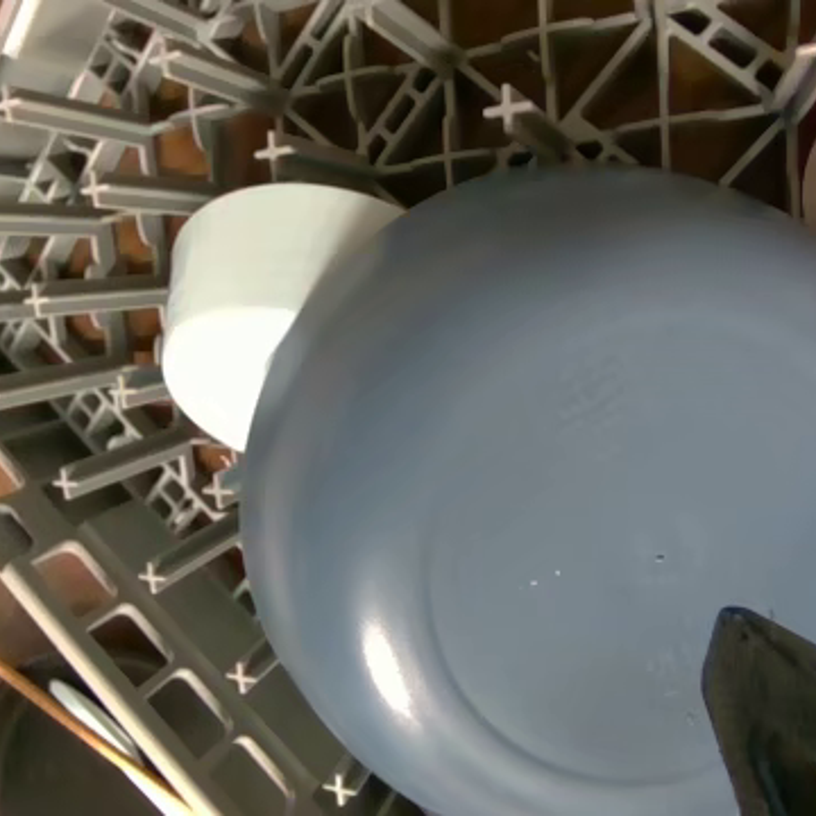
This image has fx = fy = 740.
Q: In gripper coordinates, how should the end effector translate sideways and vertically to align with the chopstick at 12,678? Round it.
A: left 0.20 m, down 0.28 m
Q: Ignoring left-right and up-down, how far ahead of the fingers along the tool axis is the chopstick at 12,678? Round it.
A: 0.27 m
